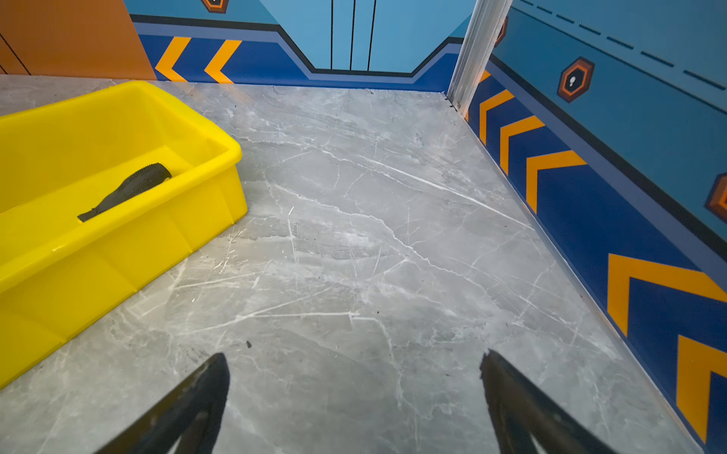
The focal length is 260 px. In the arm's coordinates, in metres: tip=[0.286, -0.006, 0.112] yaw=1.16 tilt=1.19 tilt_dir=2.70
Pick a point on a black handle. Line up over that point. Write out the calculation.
Black handle: pixel (130, 188)
Where the gripper would land: (340, 409)
Offset right in the image ~ -0.209 m
Offset up in the image ~ 0.163 m
Image right, in the arm's axes = (cos(yaw), sin(yaw)) = (cos(1.16), sin(1.16)) = (0.399, 0.917)
Image up, in the arm's axes = (-sin(yaw), cos(yaw)) = (-0.917, 0.399)
Move = offset right * image right + offset up * image up = -0.209 * (0.399, 0.917) + 0.163 * (-0.917, 0.399) = (-0.233, -0.127) m
Goal = tip + move = (0.286, -0.006) + (-0.233, -0.127) = (0.053, -0.133) m
Length of the move = sqrt((-0.233)**2 + (-0.127)**2) = 0.265 m
Lined up to begin with (within 0.02 m)? 0.265 >= 0.02, so no
